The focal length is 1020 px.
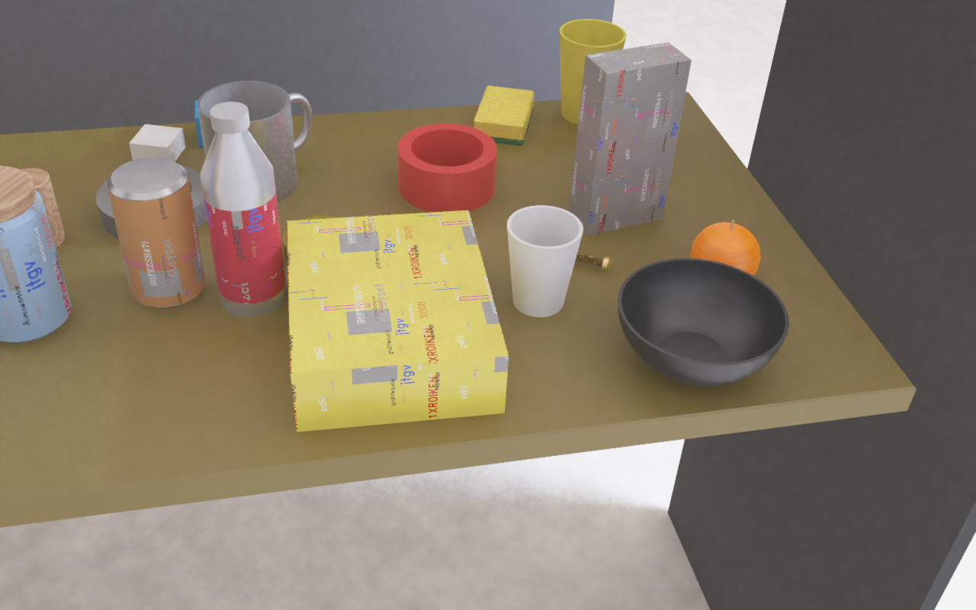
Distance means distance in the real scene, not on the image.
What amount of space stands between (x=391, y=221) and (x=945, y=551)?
2.152ft

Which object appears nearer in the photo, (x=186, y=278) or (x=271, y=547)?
(x=186, y=278)

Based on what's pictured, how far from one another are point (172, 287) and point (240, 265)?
0.235 feet

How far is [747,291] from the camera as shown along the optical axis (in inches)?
35.69

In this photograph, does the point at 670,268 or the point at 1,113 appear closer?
the point at 670,268

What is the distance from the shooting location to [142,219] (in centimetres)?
85.1

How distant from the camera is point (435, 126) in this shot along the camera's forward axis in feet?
3.602

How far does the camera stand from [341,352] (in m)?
0.785

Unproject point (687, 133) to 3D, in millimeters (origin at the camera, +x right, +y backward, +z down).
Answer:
(236, -1208, -203)

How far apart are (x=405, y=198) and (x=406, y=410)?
0.325 meters

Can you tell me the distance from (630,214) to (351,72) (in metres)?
0.673

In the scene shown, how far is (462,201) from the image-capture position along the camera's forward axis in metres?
1.049

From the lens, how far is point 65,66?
145.5cm

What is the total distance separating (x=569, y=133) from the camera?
1197 millimetres

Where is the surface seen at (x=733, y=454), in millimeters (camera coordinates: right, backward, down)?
(371, -1542, 226)

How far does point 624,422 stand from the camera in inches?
32.64

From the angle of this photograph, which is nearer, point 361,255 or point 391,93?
point 361,255
